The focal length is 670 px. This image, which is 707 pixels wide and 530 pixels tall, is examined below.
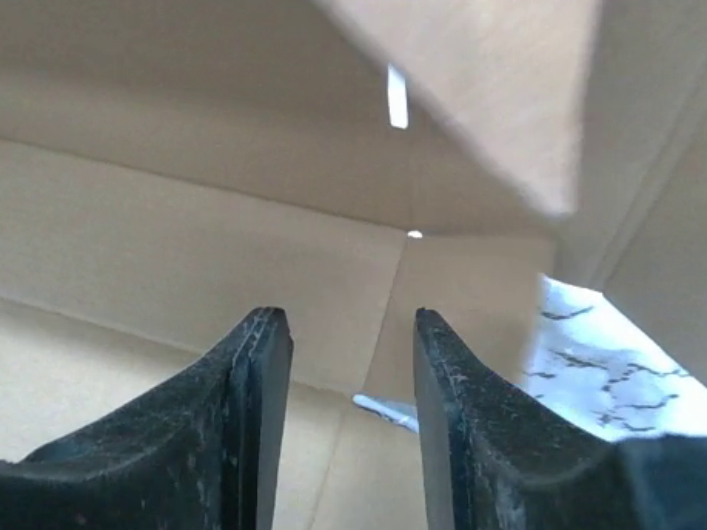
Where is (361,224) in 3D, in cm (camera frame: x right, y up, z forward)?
(0.3, 1.5, 24.0)

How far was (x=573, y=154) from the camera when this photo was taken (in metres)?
0.16

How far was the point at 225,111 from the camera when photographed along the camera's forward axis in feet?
0.65

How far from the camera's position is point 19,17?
185 millimetres

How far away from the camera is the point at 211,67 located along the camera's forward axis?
0.588 ft

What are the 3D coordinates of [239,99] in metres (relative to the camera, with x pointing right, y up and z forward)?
(-0.032, 0.047, 0.189)

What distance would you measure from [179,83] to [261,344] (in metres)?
0.10

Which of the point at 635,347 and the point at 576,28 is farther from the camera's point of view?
the point at 635,347

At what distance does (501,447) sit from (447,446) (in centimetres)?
2.1

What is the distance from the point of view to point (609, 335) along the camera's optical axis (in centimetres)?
21.5

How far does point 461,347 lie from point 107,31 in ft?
0.43

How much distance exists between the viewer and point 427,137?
179 millimetres

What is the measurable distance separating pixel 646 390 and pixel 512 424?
14.6 centimetres

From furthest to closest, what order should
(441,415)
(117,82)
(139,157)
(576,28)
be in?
(139,157)
(117,82)
(576,28)
(441,415)

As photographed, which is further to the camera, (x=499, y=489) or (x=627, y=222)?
(x=627, y=222)

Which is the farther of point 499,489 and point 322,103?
point 322,103

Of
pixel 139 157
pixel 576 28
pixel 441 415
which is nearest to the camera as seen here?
pixel 441 415

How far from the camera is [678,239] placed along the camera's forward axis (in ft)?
0.55

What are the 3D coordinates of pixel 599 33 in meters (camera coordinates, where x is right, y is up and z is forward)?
(0.046, 0.044, 0.122)

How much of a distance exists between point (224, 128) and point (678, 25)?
0.14m

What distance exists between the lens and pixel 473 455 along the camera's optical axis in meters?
0.07

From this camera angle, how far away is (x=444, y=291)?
227 mm

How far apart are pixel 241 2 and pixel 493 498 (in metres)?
0.13
